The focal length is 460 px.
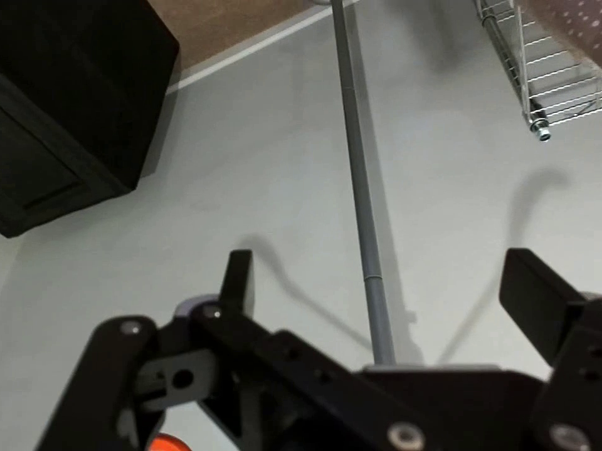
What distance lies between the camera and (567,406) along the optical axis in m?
0.076

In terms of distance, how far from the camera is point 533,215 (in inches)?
30.51

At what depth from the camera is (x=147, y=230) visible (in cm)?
129.5

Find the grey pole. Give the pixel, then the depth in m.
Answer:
(362, 188), 0.789 m

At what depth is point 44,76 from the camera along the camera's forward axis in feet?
3.492

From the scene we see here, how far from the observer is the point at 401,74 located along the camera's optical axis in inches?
45.79

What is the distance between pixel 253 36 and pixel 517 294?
1.711 m

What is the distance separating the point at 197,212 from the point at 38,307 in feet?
1.839

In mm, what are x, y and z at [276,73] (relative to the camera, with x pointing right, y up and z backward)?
(-78, 489, -1480)

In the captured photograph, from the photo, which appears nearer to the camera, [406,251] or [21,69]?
[406,251]

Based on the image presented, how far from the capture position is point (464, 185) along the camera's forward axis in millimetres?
875

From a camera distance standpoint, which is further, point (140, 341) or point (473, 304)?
point (473, 304)

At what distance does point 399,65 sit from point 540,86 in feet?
1.286

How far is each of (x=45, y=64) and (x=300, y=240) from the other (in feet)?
2.389

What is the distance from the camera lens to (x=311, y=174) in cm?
110.4

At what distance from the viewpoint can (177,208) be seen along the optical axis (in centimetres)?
128.7

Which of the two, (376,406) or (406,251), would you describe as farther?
(406,251)

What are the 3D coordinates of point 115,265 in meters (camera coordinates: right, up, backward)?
(-0.516, -0.111, -1.268)

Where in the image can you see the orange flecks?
[168,443]
